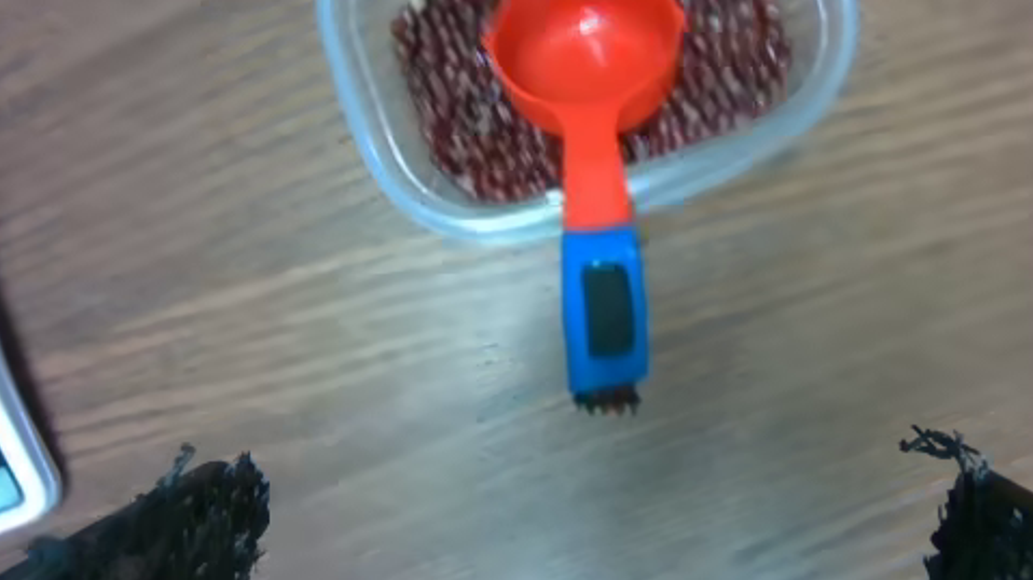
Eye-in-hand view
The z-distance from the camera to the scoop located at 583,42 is 25 cm.
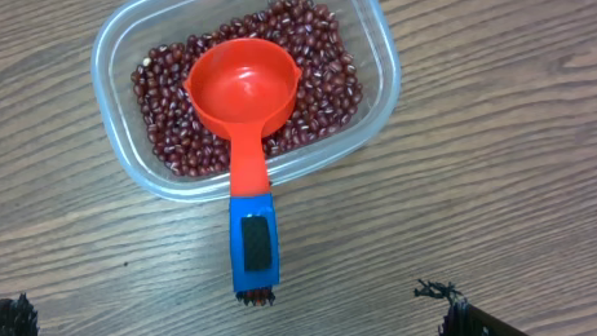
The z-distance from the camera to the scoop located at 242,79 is 27 cm.
